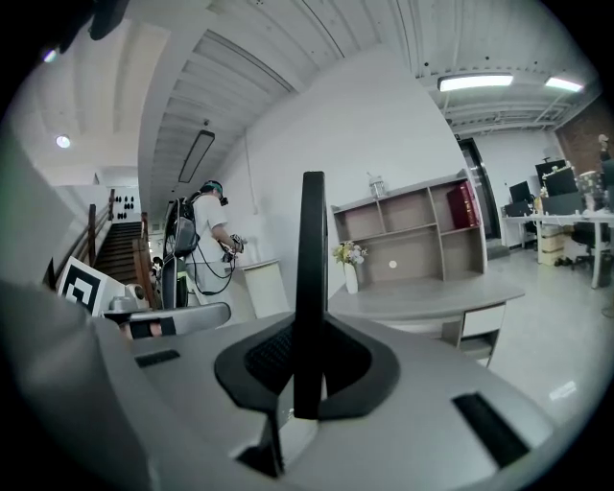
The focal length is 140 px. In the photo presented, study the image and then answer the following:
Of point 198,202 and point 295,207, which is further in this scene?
point 295,207

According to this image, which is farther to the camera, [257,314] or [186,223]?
[257,314]

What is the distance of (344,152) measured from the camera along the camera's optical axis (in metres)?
0.992

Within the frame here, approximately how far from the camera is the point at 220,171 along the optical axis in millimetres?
2149

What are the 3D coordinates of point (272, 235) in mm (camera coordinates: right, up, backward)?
(-400, 83, -1528)

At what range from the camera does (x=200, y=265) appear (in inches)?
37.53

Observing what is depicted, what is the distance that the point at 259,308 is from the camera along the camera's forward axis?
42.32 inches

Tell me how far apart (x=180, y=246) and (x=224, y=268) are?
0.376 m

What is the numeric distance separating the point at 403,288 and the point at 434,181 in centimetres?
67.0

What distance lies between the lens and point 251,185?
1.652 meters

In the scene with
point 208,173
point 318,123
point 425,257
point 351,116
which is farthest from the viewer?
point 208,173

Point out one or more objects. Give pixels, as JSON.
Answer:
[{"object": "red box", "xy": [461, 204]}]

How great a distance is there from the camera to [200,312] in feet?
0.359

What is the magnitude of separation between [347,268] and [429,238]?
1.824 ft

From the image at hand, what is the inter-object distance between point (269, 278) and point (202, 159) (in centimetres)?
248.3

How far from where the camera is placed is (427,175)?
2.335ft

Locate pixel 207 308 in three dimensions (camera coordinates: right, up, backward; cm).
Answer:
(-10.1, -6.4, -11.8)

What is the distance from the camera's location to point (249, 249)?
71.31 inches
